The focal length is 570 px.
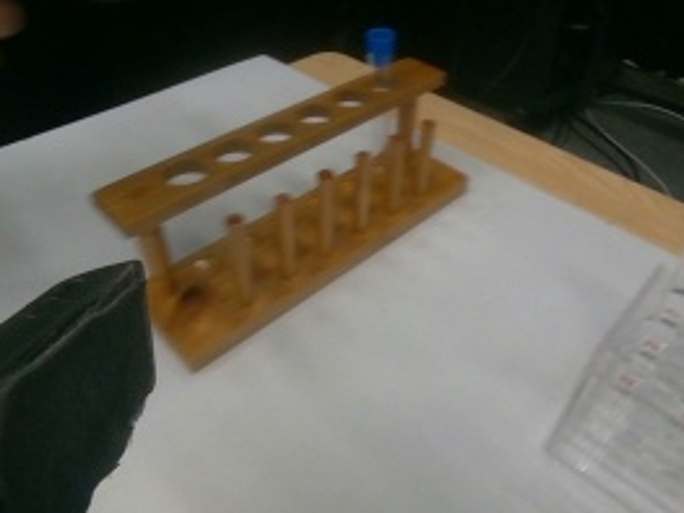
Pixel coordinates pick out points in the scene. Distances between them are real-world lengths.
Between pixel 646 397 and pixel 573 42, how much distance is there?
62.20 inches

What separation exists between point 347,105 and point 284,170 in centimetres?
10.3

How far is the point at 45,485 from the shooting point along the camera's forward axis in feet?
0.21

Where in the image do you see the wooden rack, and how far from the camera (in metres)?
(287, 220), 0.307 metres

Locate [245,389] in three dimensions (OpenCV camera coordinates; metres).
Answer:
(-0.050, 0.069, 0.299)

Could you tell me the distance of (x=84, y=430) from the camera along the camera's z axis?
0.07 meters

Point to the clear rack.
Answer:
(672, 441)

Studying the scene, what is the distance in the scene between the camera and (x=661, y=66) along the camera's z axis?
195.8 cm

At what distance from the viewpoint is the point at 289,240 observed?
0.32 metres

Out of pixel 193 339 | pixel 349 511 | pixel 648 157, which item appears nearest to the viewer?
pixel 349 511

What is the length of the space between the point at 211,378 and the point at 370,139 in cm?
26.3

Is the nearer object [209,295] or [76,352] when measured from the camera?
[76,352]

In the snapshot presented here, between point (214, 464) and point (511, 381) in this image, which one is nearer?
point (214, 464)

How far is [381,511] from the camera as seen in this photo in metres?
0.25

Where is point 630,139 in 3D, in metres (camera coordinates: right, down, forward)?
(0.879, -0.356, 1.671)

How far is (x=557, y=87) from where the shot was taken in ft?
5.35

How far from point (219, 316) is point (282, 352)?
4.0 centimetres

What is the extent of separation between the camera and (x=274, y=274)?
0.34 meters

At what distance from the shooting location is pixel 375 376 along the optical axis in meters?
0.30
